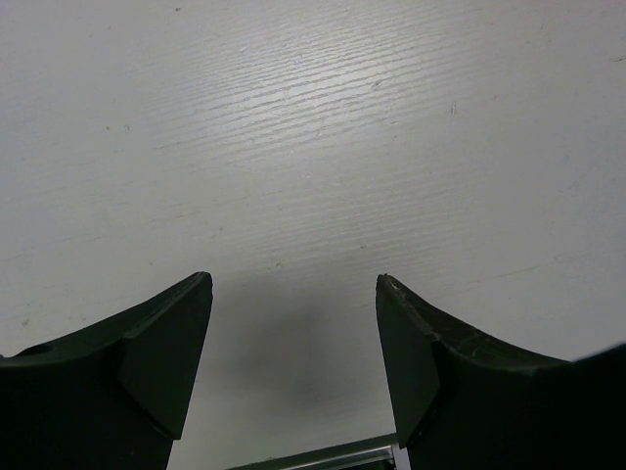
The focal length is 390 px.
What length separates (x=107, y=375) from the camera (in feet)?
0.241

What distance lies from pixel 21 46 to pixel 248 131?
0.142m

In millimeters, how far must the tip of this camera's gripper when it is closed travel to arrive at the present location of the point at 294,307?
102

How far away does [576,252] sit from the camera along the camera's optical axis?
244 millimetres

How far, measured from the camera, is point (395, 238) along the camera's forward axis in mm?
242

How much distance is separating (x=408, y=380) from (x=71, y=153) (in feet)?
0.765

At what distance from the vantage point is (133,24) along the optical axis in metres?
0.222

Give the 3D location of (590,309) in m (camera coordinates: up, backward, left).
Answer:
(-0.047, -0.250, -0.187)

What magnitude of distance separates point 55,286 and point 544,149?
320 millimetres

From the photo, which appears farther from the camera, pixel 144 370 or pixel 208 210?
pixel 208 210

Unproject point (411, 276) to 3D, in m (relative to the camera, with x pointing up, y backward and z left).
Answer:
(-0.024, -0.245, -0.068)

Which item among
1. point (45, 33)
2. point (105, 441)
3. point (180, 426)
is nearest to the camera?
point (105, 441)

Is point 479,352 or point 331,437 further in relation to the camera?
point 331,437

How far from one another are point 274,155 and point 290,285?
8.2 cm

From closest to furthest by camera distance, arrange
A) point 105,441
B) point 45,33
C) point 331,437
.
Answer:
point 105,441 < point 45,33 < point 331,437

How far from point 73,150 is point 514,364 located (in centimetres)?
25.5

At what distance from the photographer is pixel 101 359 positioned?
7.1 cm

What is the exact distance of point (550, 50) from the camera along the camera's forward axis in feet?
0.740

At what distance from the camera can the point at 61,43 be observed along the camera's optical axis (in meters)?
0.223

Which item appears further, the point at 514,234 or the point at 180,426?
the point at 514,234

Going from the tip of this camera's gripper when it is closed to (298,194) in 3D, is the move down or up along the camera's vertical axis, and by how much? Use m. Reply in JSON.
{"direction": "up", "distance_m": 0.044}

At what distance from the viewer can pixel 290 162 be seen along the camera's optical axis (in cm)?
23.4

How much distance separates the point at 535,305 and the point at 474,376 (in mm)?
226

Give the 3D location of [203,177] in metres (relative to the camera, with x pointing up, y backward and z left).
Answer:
(0.037, -0.235, 0.062)

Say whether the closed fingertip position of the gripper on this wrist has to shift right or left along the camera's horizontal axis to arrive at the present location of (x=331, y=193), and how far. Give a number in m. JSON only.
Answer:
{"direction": "right", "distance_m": 0.021}

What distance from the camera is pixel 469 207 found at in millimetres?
239

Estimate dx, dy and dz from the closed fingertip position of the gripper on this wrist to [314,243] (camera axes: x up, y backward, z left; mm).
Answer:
(14, -92, -11)
